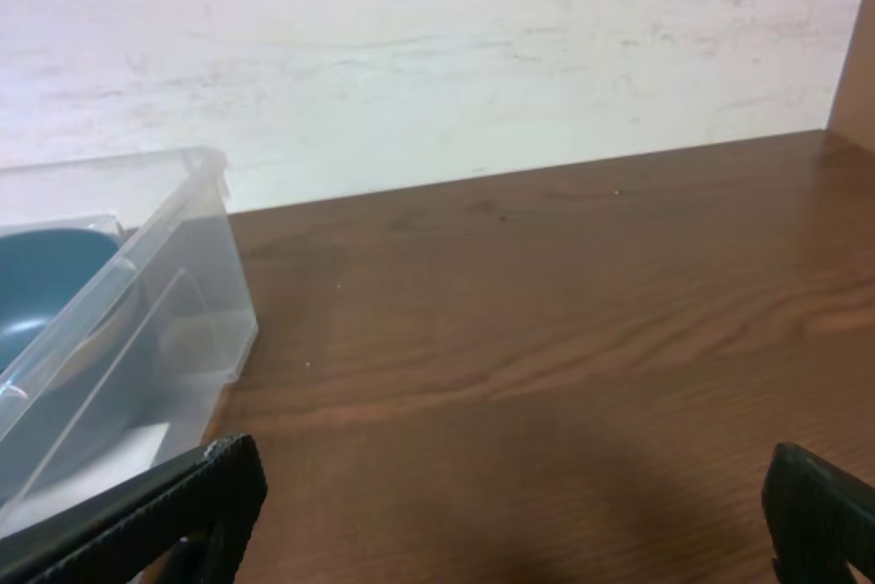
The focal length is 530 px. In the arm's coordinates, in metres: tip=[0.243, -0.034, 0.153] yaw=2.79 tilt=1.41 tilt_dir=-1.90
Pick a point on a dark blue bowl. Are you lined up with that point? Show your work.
Dark blue bowl: pixel (38, 284)
Spot straight below the gripper: below the image
Offset right in the image ~ -0.327 m
Offset up in the image ~ 0.229 m
Image right, in the arm's axes = (cos(yaw), sin(yaw)) = (cos(2.79), sin(2.79)) = (-0.939, 0.344)
Image up, in the arm's axes = (-sin(yaw), cos(yaw)) = (-0.344, -0.939)
Move = offset right * image right + offset up * image up = -0.327 * (-0.939, 0.344) + 0.229 * (-0.344, -0.939) = (0.228, -0.328) m
Goal = tip + move = (0.243, -0.034) + (0.228, -0.328) = (0.471, -0.362) m
Length of the move = sqrt(0.228**2 + (-0.328)**2) = 0.399 m
Lined up (within 0.02 m)? 0.399 >= 0.02, so no
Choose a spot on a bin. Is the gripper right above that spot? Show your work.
Bin: pixel (174, 338)
Spot straight below the gripper: below the image
Offset right in the image ~ -0.195 m
Offset up in the image ~ 0.164 m
Image right, in the arm's axes = (cos(yaw), sin(yaw)) = (cos(2.79), sin(2.79)) = (-0.939, 0.344)
Image up, in the arm's axes = (-sin(yaw), cos(yaw)) = (-0.344, -0.939)
Move = offset right * image right + offset up * image up = -0.195 * (-0.939, 0.344) + 0.164 * (-0.344, -0.939) = (0.127, -0.221) m
Goal = tip + move = (0.243, -0.034) + (0.127, -0.221) = (0.370, -0.255) m
Length of the move = sqrt(0.127**2 + (-0.221)**2) = 0.255 m
Lined up (within 0.02 m)? 0.255 >= 0.02, so no
